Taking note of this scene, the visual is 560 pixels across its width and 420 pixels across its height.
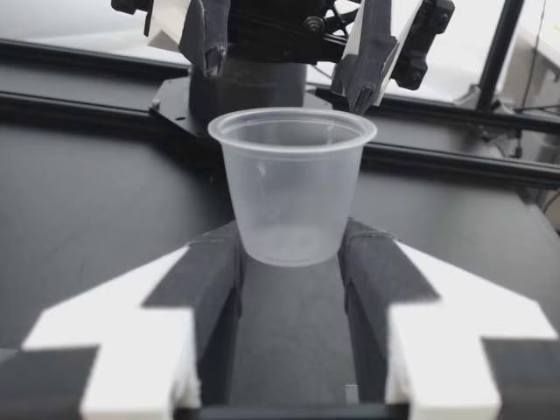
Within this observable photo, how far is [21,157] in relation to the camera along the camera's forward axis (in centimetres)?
50.7

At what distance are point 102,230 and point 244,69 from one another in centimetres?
21.2

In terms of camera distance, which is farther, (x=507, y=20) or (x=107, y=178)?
(x=507, y=20)

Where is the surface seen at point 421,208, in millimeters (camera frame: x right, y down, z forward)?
(117, 2, 527)

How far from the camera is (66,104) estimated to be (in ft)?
1.88

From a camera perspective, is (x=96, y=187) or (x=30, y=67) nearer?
(x=96, y=187)

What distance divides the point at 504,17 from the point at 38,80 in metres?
0.57

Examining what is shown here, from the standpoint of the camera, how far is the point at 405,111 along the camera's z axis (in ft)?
2.42

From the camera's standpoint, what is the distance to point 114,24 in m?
0.85

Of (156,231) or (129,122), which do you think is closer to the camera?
(156,231)

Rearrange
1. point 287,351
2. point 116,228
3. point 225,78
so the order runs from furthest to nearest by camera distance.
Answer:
point 225,78
point 116,228
point 287,351

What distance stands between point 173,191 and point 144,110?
141mm

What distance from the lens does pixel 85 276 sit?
1.264 ft

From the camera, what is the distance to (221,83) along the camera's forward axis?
0.55 metres

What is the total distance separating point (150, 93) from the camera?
2.202ft

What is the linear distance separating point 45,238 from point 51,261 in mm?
29

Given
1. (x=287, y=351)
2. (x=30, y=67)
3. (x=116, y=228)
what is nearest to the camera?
(x=287, y=351)

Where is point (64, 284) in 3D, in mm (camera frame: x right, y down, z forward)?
(-157, 53, 375)

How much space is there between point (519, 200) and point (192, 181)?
328mm

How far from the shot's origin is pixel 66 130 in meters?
0.56

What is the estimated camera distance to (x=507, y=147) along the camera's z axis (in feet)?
2.47

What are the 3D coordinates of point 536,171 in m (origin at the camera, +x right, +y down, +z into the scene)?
(0.262, -0.038, 0.611)

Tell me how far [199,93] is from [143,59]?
20.3cm
